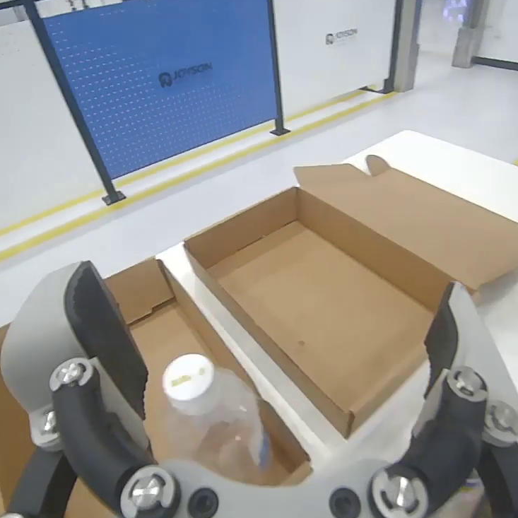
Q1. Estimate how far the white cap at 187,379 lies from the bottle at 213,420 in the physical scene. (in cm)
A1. 3.1 cm

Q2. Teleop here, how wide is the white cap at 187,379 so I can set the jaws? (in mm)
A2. 28 mm

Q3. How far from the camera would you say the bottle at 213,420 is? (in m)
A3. 0.199 m

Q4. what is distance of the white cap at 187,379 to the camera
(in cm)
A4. 19.2 cm

